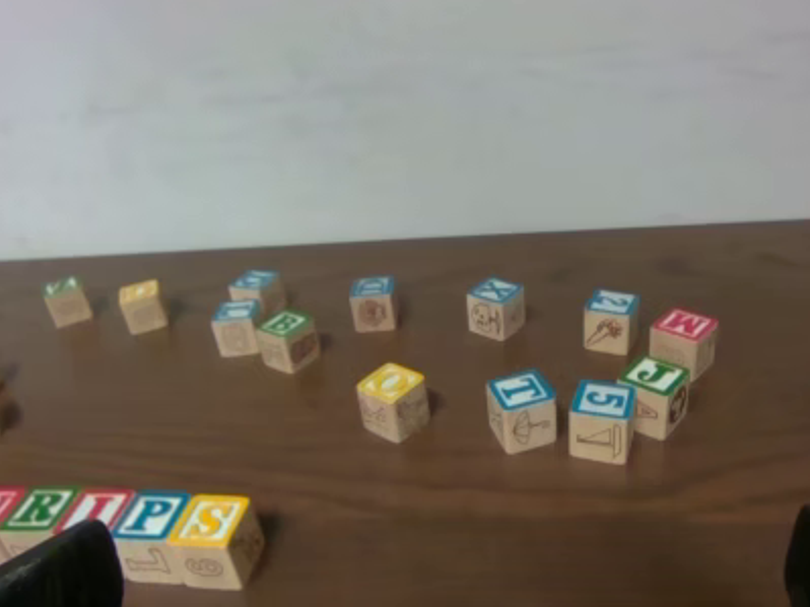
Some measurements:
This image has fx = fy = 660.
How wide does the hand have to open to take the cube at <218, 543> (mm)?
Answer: 42 millimetres
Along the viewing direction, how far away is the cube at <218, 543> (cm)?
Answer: 28.7 centimetres
